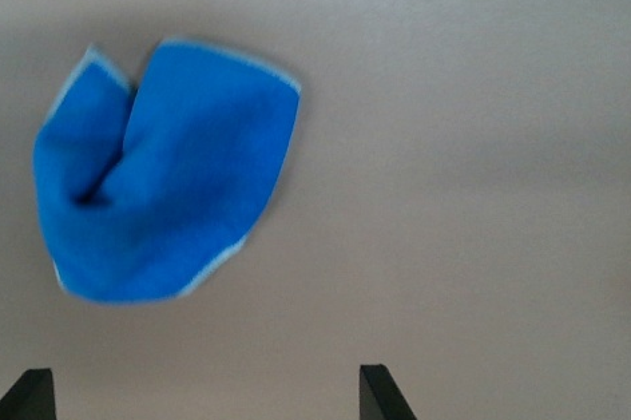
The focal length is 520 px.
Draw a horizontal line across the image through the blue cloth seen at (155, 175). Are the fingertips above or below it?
In the image, the fingertips are below the blue cloth seen at (155, 175).
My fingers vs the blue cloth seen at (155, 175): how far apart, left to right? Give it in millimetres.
Roughly 35 mm left for the blue cloth seen at (155, 175).
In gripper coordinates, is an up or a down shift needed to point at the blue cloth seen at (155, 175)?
In the tool frame, pointing straight at the blue cloth seen at (155, 175) requires the gripper to move up.
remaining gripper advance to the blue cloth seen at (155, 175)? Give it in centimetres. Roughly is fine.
12 cm in the pointing direction.
